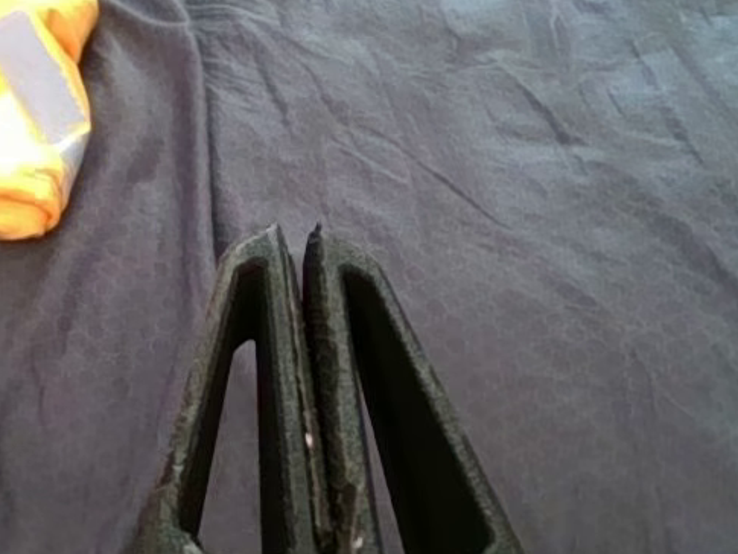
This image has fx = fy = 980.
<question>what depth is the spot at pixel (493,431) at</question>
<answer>It's roughly 34.8 cm from the lens.</answer>
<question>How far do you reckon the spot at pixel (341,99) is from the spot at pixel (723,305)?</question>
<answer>It comes to 17.8 cm.</answer>
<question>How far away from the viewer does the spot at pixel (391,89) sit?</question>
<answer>About 46.0 cm from the camera.</answer>
